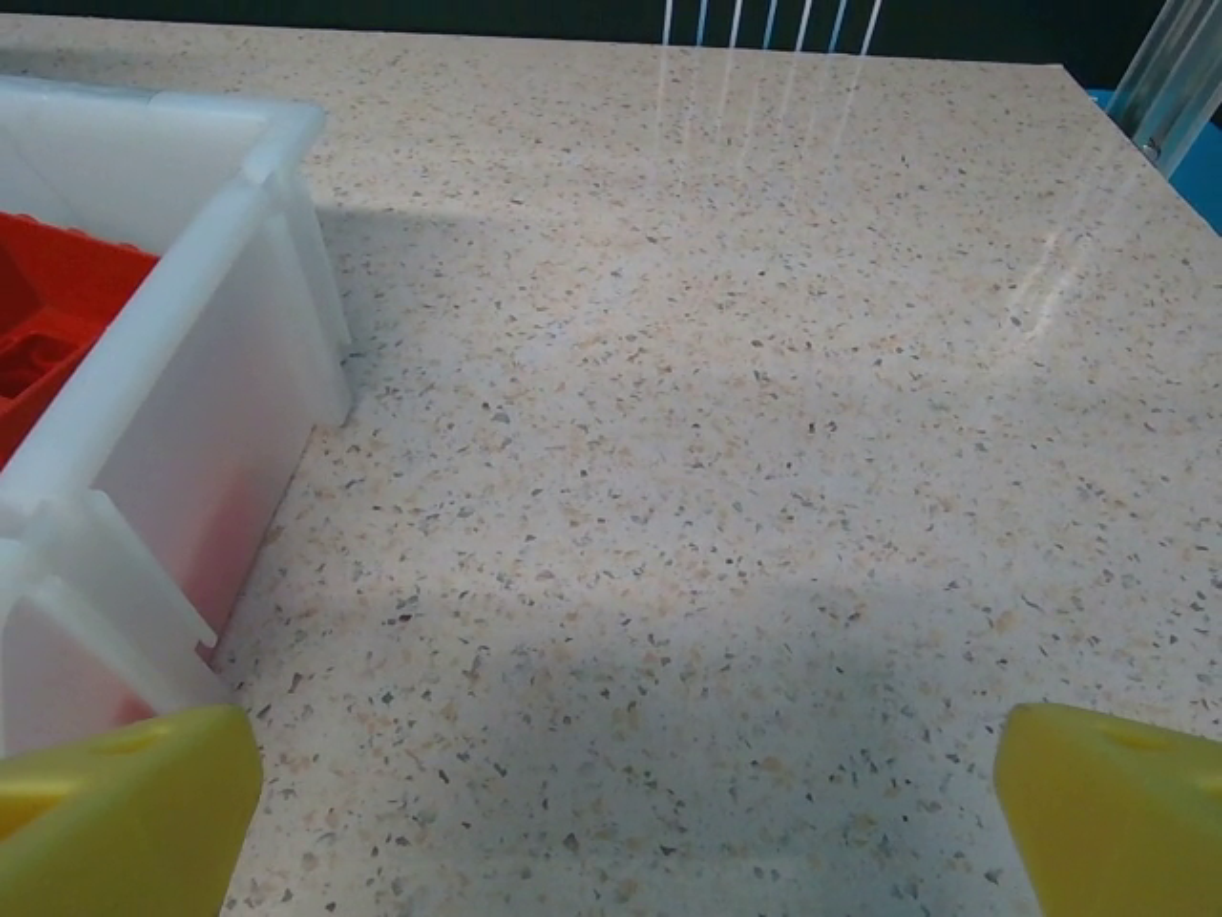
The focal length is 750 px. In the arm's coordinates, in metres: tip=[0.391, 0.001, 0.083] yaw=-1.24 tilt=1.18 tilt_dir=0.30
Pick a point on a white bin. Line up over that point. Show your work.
White bin: pixel (142, 488)
Where the gripper would land: (599, 882)
Error right in the picture ≈ -0.084 m
Error up in the picture ≈ 0.049 m
Picture right, in the arm's axes = (cos(yaw), sin(yaw)) = (cos(-1.24), sin(-1.24)) = (0.325, -0.946)
Picture up, in the arm's axes = (-sin(yaw), cos(yaw)) = (0.946, 0.325)
Move = error right * picture right + error up * picture up = -0.084 * (0.325, -0.946) + 0.049 * (0.946, 0.325) = (0.019, 0.095) m
Target = tip + move = (0.391, 0.001) + (0.019, 0.095) = (0.410, 0.096) m
Length of the move = sqrt(0.019^2 + 0.095^2) = 0.097 m
Lined up before the move (within 0.02 m)? 0.097 >= 0.02, so no
